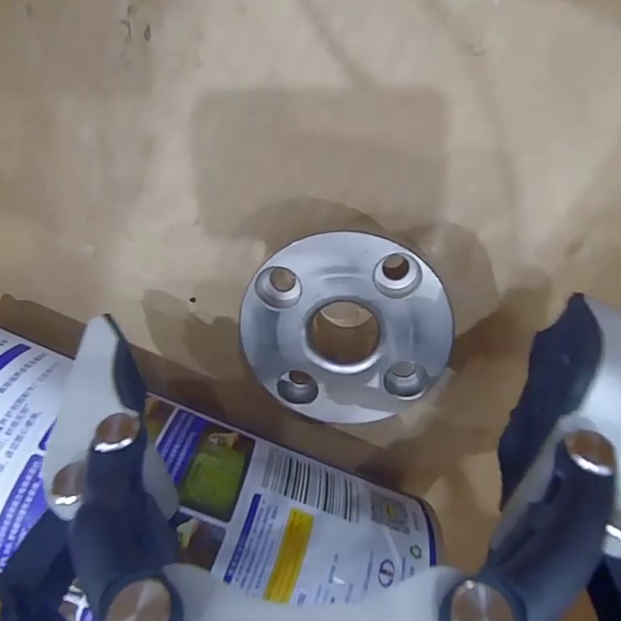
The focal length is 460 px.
- the round metal flange at <344, 315> width estimate: 57 mm.
